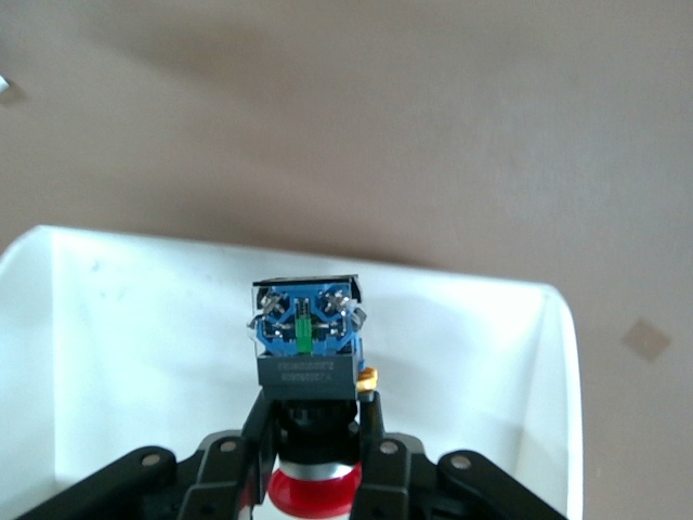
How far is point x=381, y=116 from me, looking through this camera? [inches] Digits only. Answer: 12.7
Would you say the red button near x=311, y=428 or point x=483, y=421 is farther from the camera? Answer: point x=483, y=421
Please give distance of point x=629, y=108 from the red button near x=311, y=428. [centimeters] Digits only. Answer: 30.9
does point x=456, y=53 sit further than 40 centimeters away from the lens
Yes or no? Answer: No.
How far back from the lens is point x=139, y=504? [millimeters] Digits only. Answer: 99
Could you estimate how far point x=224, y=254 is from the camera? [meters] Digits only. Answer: 0.252
